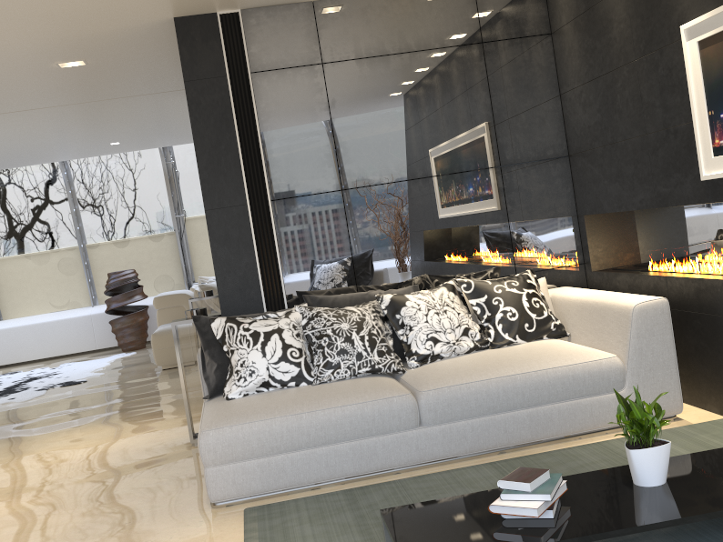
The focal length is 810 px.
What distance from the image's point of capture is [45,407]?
808cm

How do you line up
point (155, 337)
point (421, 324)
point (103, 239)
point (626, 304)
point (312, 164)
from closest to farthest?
point (626, 304) < point (421, 324) < point (312, 164) < point (155, 337) < point (103, 239)

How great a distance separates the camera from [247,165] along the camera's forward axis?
215 inches

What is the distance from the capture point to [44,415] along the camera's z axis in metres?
7.66

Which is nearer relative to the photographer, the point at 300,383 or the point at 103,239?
the point at 300,383

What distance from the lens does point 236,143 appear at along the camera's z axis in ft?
17.8

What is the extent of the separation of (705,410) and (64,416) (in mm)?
5519

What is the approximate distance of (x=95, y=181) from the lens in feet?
41.2

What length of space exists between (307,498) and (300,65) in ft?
9.65

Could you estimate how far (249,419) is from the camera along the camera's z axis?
13.6ft

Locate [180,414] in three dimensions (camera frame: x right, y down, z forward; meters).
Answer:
(-1.52, 1.20, 6.73)

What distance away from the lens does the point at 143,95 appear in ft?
25.3

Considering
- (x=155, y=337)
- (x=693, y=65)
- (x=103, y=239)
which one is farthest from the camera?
(x=103, y=239)

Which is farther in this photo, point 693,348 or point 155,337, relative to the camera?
point 155,337

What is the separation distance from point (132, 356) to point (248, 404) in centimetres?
748

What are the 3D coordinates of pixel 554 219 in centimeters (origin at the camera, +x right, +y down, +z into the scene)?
(137, -37, 582)

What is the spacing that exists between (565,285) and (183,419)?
3.16m

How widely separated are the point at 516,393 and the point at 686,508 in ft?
5.13

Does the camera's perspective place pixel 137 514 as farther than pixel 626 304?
No

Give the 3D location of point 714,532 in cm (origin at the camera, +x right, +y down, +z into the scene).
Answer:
(129, 96, 302)

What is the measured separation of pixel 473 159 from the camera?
5.72m

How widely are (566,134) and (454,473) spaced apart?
2.80 metres

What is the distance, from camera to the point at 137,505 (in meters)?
4.38
